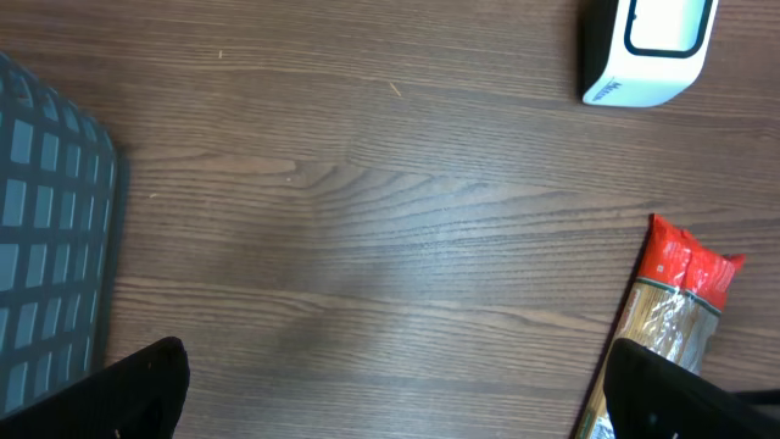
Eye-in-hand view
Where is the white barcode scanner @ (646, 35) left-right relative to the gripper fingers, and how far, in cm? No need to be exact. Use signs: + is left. -22
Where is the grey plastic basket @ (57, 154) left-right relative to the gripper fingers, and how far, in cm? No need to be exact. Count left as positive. +23
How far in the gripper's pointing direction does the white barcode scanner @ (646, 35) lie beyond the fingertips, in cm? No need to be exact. 31
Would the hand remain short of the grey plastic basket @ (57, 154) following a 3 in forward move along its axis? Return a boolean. true
